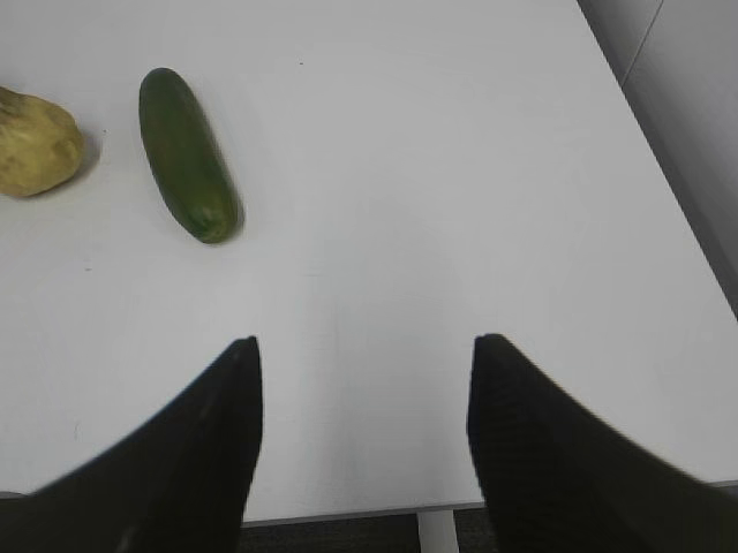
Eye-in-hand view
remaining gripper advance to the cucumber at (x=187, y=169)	0.294m.
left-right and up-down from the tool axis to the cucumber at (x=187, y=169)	Left by 0.121m, then down by 0.037m.
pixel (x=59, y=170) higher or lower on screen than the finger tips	Higher.
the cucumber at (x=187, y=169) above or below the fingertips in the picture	Above.
